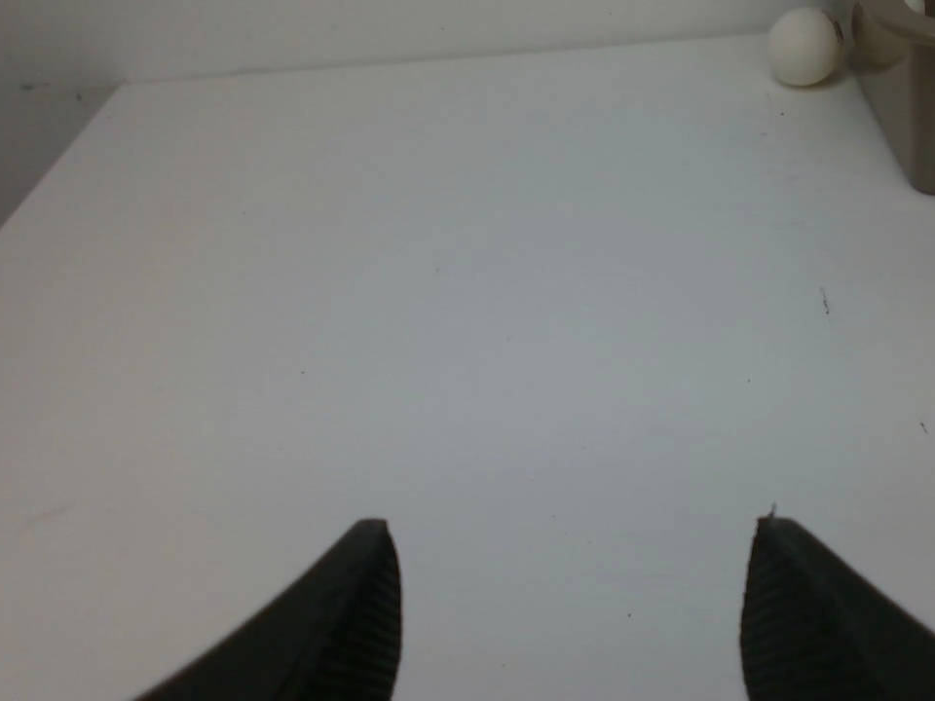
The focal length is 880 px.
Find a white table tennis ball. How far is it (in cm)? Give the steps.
Position in the image: (806, 35)
Opposite edges: (767, 47), (842, 47)
Apparent span = 842 - 767 = 75 px
True span ≈ 3.8 cm
Depth = focal length * true span / apparent span = 880 * 3.8 / 75 = 44.6 cm
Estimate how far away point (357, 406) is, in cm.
32.1
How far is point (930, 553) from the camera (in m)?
0.260
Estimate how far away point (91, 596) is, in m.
0.271
